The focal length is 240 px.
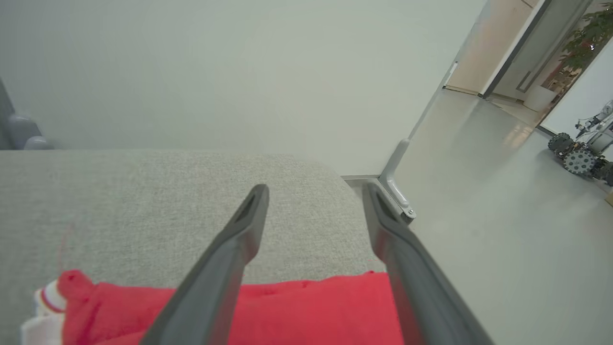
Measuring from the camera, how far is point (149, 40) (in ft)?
1.33

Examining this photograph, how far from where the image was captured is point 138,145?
20.59 inches

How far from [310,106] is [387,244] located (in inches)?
21.93

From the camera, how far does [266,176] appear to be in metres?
0.29

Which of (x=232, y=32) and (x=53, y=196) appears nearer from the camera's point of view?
(x=53, y=196)

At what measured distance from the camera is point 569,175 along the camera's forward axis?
196.1 cm

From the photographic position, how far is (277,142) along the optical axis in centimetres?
64.4

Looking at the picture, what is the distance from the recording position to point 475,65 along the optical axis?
3.12 m

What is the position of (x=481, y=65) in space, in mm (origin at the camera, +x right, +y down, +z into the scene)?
(2445, -1460, 3188)

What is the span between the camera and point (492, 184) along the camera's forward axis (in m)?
1.46

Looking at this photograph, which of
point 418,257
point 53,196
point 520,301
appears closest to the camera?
point 418,257

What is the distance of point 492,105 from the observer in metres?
3.45

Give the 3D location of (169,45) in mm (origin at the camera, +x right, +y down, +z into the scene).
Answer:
(-246, -228, 421)

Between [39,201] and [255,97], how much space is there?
1.392ft

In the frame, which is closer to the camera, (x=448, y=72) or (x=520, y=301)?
(x=448, y=72)

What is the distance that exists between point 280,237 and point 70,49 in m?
0.48

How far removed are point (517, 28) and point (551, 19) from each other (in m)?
0.47
